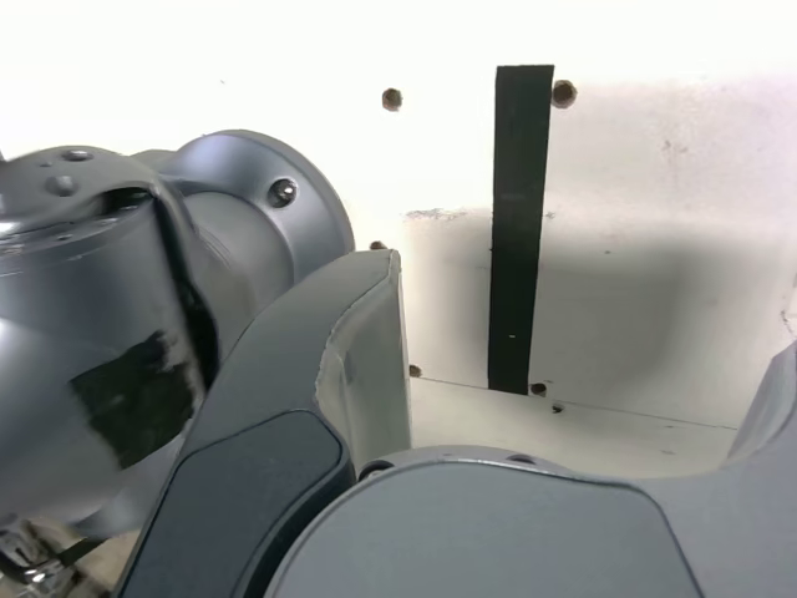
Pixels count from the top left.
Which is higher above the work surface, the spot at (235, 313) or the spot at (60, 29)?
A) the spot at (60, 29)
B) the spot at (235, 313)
B) the spot at (235, 313)
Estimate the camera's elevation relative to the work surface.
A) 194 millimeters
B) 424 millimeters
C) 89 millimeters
A) 194 millimeters
